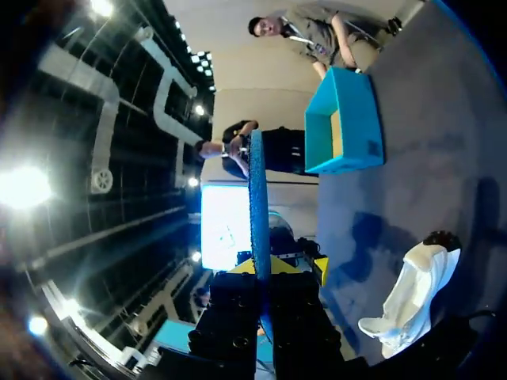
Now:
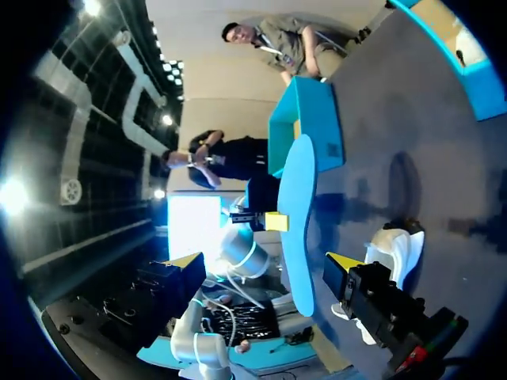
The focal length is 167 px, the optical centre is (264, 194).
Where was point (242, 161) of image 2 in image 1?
[277, 152]
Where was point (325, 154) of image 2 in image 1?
[365, 153]
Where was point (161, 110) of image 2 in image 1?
[192, 100]
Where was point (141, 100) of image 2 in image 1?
[171, 92]
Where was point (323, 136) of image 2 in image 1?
[363, 132]
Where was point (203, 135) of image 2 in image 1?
[237, 126]
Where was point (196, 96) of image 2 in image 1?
[227, 87]
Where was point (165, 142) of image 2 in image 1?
[199, 131]
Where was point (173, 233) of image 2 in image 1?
[205, 221]
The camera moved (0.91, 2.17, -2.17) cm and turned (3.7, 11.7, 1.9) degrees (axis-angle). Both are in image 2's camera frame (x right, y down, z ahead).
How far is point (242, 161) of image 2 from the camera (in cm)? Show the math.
In image 1: (277, 152)
Lens distortion: small
Corrected for the turn = (277, 152) rotated by (-3.7, -11.7, -1.9) degrees = (242, 163)
Parallax in y = 163 − 161 = 2 px, too small to triangulate
Depth ≈ 154.9 cm
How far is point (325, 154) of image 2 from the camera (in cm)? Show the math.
In image 1: (365, 153)
Lens distortion: too large to triangulate
Depth ≈ 44.1 cm
